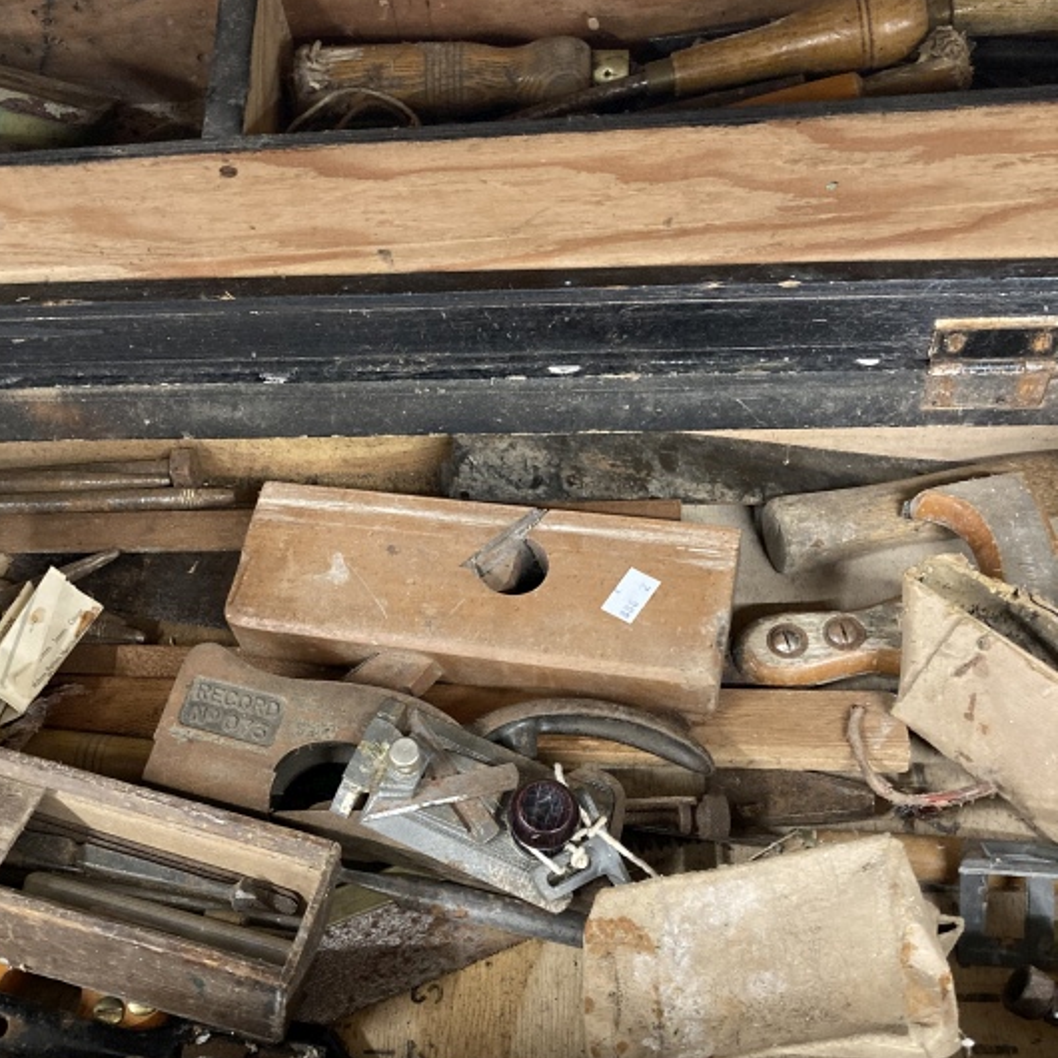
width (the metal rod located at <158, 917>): 0.9 centimeters
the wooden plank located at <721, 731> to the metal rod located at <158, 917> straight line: 25.3 centimeters
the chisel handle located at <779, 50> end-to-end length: 18.9 centimeters
